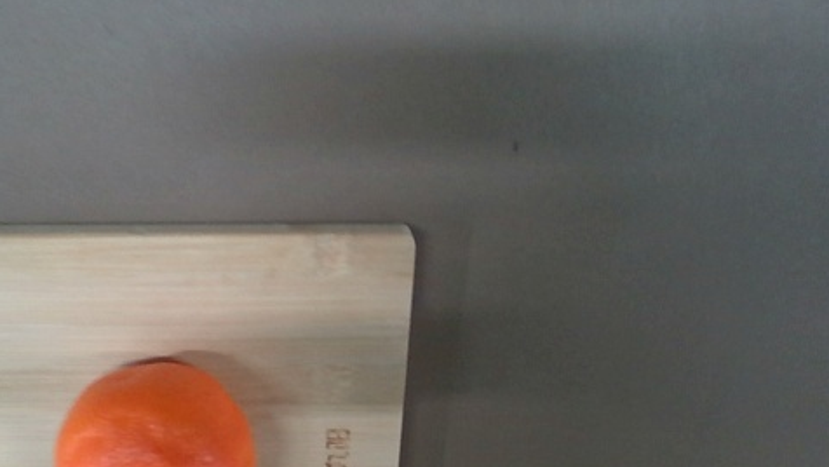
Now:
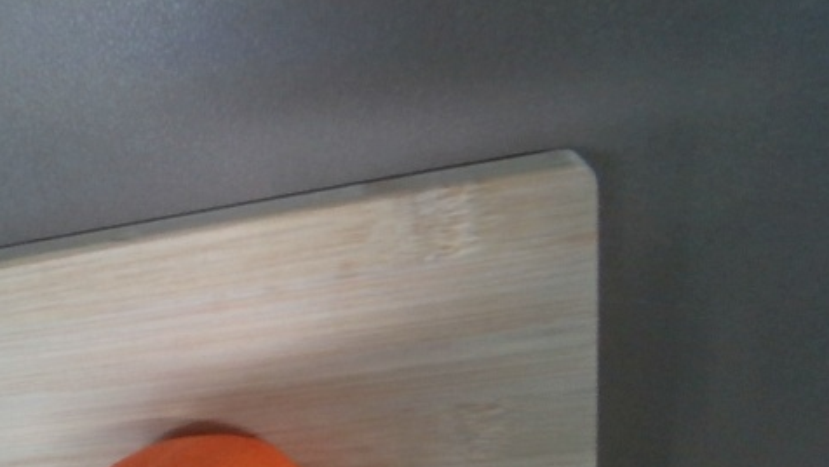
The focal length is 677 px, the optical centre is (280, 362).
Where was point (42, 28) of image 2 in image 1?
[109, 97]
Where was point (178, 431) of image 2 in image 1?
[148, 360]
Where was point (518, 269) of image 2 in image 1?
[369, 286]
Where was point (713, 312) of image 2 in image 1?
[475, 330]
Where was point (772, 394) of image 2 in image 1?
[505, 384]
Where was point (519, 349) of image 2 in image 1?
[365, 334]
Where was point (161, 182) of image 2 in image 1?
[164, 201]
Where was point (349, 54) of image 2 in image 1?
[290, 149]
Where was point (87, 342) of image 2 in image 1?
[98, 294]
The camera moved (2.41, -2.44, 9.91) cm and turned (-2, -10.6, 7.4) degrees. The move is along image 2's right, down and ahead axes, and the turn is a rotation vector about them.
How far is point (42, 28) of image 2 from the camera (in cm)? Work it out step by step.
Same point in image 1: (109, 97)
Lens distortion: small
Without the rotation = (109, 97) rotated by (2, 10.6, -7.4) degrees = (203, 95)
Disparity in x = 203 − 42 = 161 px
Pixels from centre = 203 − 280 = -77 px
Depth = (focal length × move right − pixels from centre × move ahead) / disparity = (677 × 2.41 − (-77) × 9.91) / 161 = (1631.57 − (-763.07)) / 161 = 2394.64 / 161 = 14.9 cm
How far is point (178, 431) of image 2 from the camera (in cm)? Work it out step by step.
Same point in image 1: (148, 360)
Lens distortion: small
Without the rotation = (148, 360) rotated by (2, 10.6, -7.4) degrees = (274, 345)
Disparity in x = 274 − 178 = 96 px
Pixels from centre = 274 − 280 = -6 px
Depth = (focal length × move right − pixels from centre × move ahead) / disparity = (677 × 2.41 − (-6) × 9.91) / 96 = (1631.57 − (-59.46)) / 96 = 1691.03 / 96 = 17.6 cm
